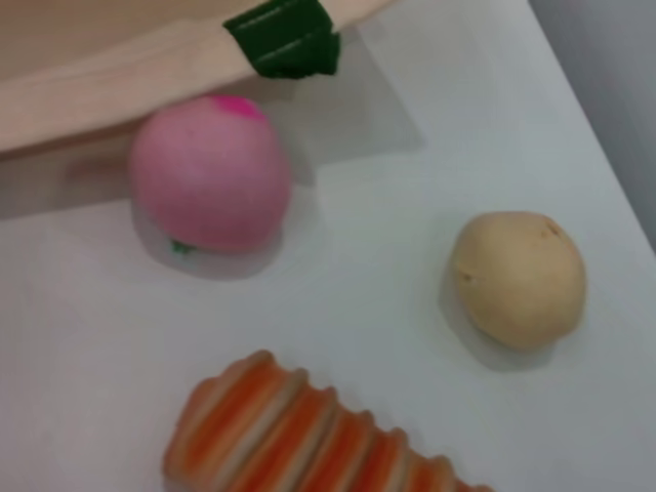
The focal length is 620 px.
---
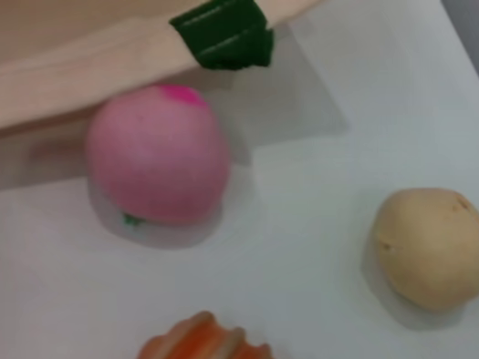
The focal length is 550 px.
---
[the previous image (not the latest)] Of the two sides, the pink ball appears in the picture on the left.
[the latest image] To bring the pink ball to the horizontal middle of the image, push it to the right.
